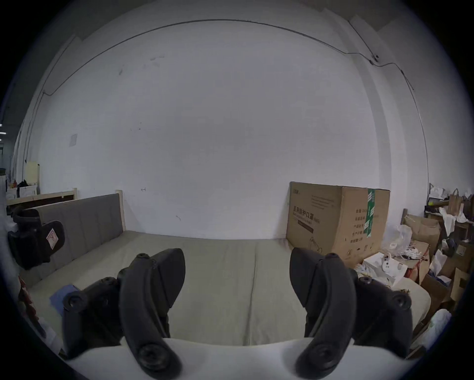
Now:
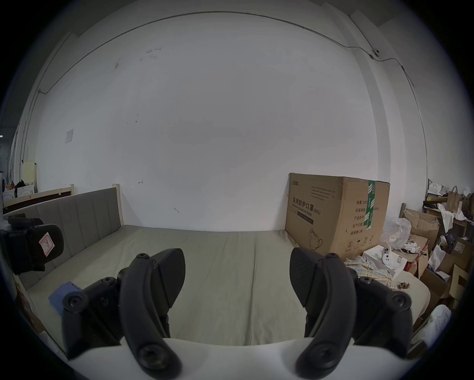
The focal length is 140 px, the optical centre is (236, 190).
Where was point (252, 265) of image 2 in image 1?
[252, 273]
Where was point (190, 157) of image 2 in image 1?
[192, 165]
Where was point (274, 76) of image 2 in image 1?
[275, 85]
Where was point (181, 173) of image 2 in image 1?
[183, 181]
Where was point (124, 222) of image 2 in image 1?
[126, 228]
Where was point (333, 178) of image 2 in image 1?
[333, 188]
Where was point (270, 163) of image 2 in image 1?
[271, 172]
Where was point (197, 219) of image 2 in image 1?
[199, 227]
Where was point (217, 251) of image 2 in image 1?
[218, 259]
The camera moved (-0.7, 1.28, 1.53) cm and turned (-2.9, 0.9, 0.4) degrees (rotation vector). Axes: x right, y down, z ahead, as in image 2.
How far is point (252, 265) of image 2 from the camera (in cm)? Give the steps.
In image 1: (252, 273)
Lens distortion: too large to triangulate
Depth by eye ≈ 66.5 cm
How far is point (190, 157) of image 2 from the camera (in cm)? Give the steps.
In image 1: (192, 165)
Lens distortion: small
With the camera's turn undone = (192, 165) rotated by (2.9, -0.9, -0.4) degrees = (189, 158)
Parallax in x = 189 - 190 = -1 px, too small to triangulate
Depth by eye ≈ 103.0 cm
